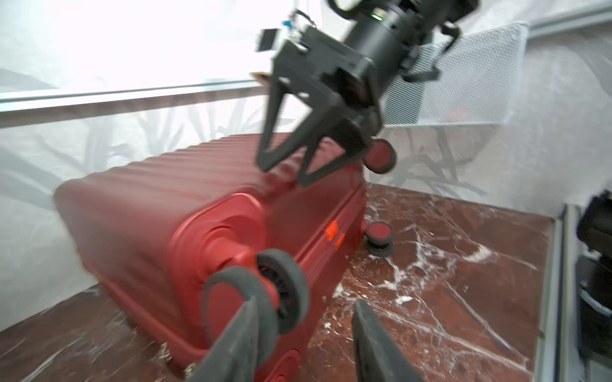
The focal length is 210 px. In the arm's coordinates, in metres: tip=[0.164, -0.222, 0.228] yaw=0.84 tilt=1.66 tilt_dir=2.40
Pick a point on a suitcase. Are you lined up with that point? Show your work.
Suitcase: at (175, 216)
Spot straight below the gripper: below the image
Error right in the image ≈ -0.098 m
Error up in the image ≈ 0.075 m
Image right, in the arm's axes = (cos(yaw), sin(yaw)) = (cos(0.84), sin(0.84)) = (0.667, 0.745)
Image up, in the arm's axes = (-sin(yaw), cos(yaw)) = (-0.745, 0.667)
Move = error right × image right + error up × image up = -0.098 × (0.667, 0.745) + 0.075 × (-0.745, 0.667) = (-0.121, -0.023) m
Goal = tip + move = (0.164, -0.222) + (-0.121, -0.023) = (0.043, -0.245) m
Length of the move = √((-0.121)² + (-0.023)²) = 0.123 m
Lined up (within 0.02 m)? 0.123 ≥ 0.02, so no
